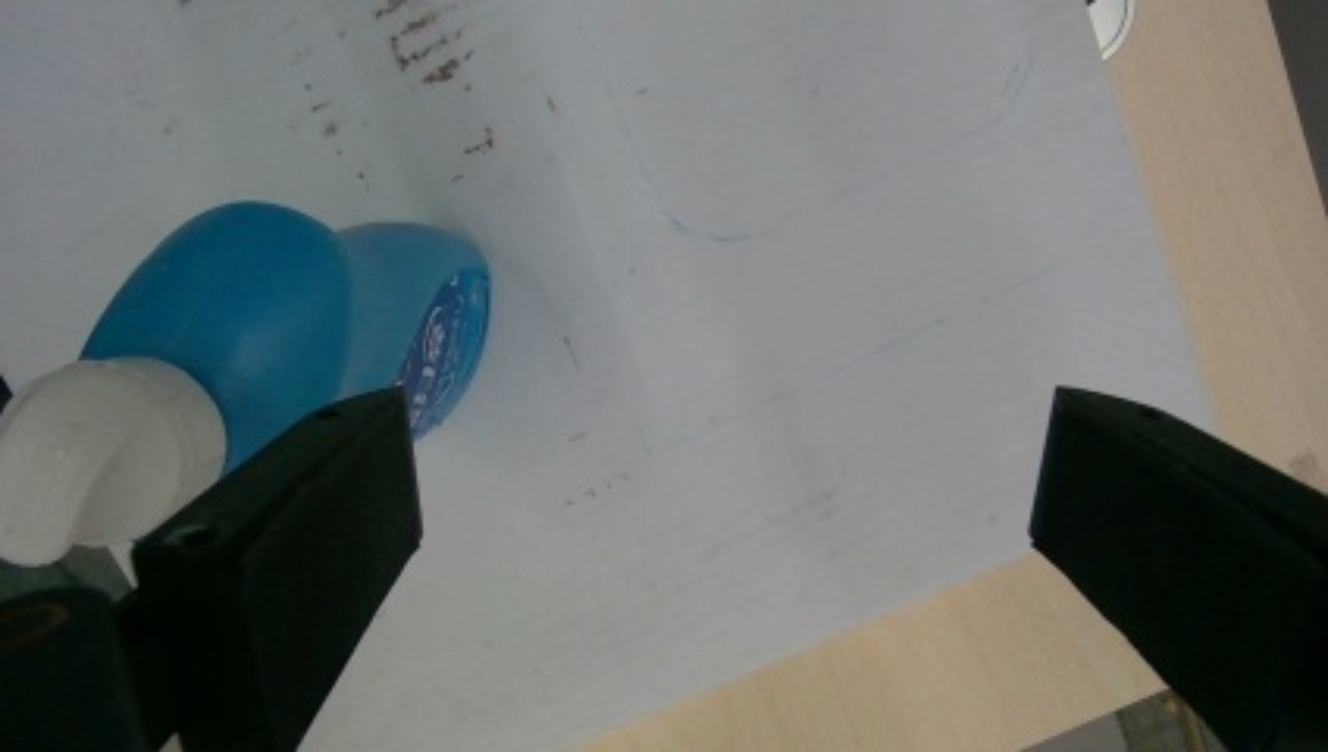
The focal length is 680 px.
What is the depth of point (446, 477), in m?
0.32
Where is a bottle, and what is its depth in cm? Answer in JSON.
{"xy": [280, 314], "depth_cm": 14.5}
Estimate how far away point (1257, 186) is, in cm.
31.3
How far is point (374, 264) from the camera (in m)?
0.19
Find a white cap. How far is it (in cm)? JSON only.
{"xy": [114, 430], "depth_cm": 11.6}
